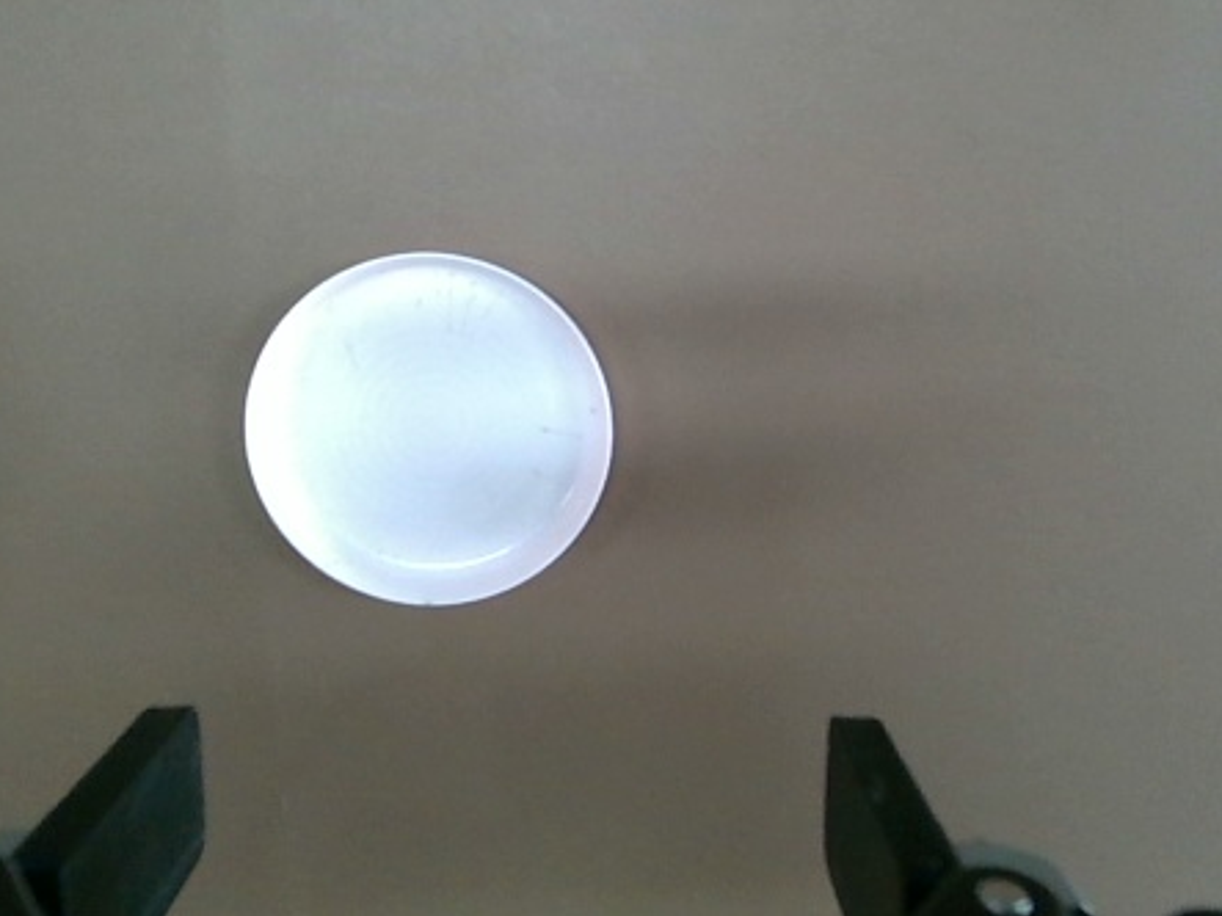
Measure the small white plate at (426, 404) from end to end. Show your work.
Actual span ≈ 18.5 cm
Edges: (246, 429), (611, 429)
Apparent span = 611 − 246 = 365 px
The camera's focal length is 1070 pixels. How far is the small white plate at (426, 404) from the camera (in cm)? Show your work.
Distance from the camera = focal length × actual span ÷ apparent span = 1070 × 18.5 ÷ 365 = 54.2 cm
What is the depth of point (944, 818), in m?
0.61
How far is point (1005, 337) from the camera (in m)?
0.56
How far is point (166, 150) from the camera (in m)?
0.53
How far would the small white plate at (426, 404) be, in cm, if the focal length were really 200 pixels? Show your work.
Distance from the camera = focal length × actual span ÷ apparent span = 200 × 18.5 ÷ 365 = 10.1 cm
